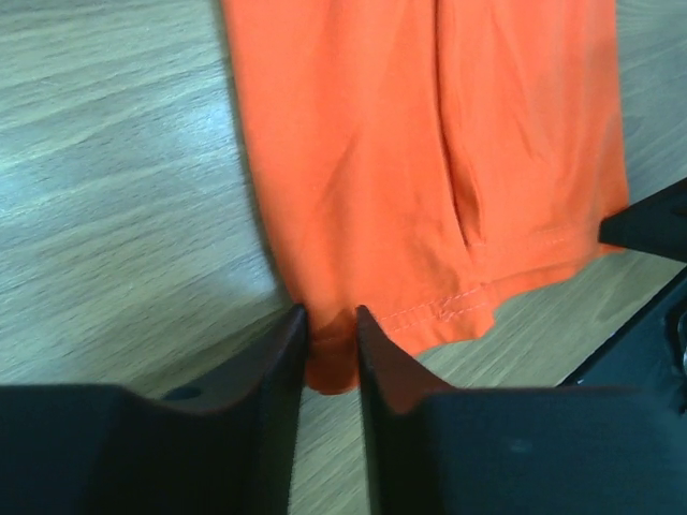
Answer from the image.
1. Give me the depth of the spot at pixel (353, 117). Round it.
About 15 cm
2. Give me the depth of the spot at pixel (293, 58). Round it.
About 14 cm
3. Give me the depth of the spot at pixel (420, 367). Round it.
About 9 cm
4. Give me the depth of the spot at pixel (525, 249). Round it.
About 20 cm
5. Give me the depth of the spot at pixel (159, 117). Round it.
About 13 cm
6. Give me the depth of the spot at pixel (586, 224). Round it.
About 22 cm
